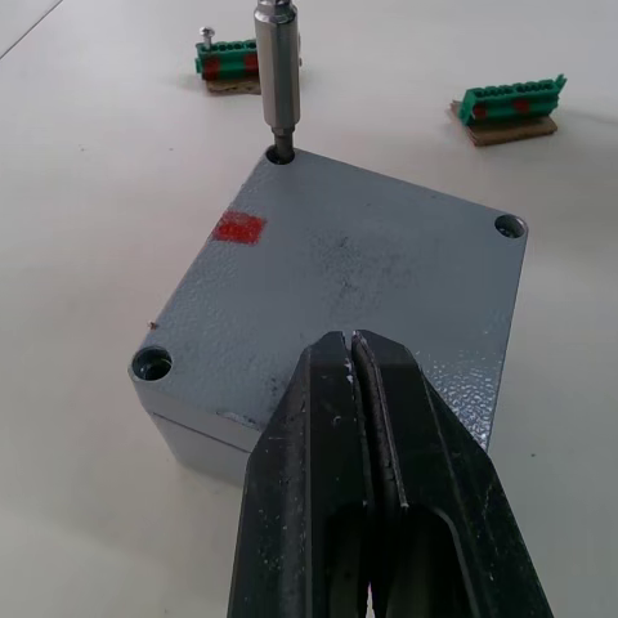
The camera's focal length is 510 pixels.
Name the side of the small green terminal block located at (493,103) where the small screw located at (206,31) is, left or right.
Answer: Left.
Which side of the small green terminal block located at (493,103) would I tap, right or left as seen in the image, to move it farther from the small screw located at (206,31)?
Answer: Left.
